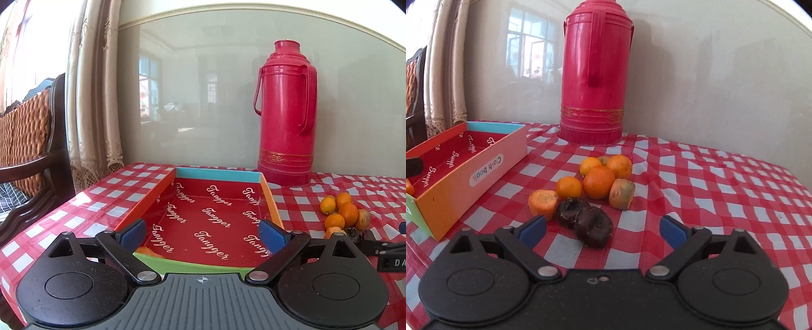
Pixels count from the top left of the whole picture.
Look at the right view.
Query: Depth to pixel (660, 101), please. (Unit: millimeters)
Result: Roughly 472 mm from the viewpoint.
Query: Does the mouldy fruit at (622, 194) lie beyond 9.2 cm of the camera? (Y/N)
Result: Y.
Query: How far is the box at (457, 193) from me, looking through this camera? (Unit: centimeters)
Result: It's roughly 16.7 cm from the lens.
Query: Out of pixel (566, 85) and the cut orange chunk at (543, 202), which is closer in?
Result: Looks like the cut orange chunk at (543, 202).
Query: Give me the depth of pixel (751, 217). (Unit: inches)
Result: It's roughly 8.4 in from the lens.
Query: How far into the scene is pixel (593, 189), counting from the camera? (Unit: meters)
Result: Approximately 0.223 m.
